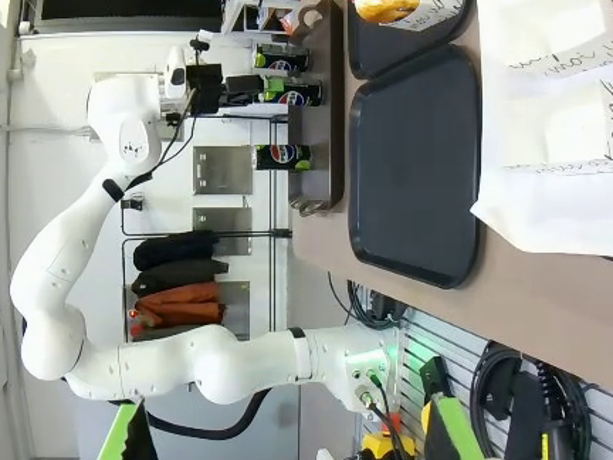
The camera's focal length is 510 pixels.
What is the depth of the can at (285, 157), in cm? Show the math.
True size ≈ 11.3 cm
Edges: (254, 157), (311, 157)
Size in the image = 311 - 254 = 57 px
Depth = focal length · true size / size in the image = 510 · 11.3 / 57 = 101.1 cm
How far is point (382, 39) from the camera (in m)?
0.674
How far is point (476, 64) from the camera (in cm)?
47.2
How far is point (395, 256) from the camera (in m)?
0.678
